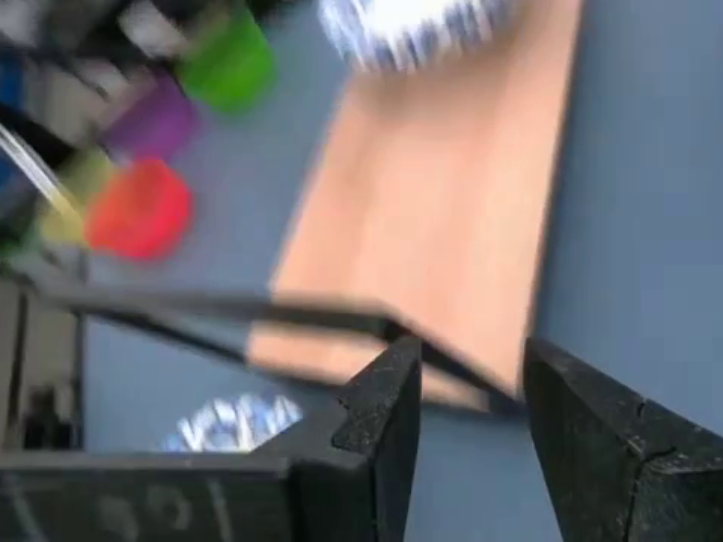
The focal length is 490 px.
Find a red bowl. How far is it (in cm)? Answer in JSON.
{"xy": [130, 238], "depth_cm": 50.7}
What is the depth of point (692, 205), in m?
0.310
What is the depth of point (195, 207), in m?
0.534
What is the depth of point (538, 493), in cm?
6.2
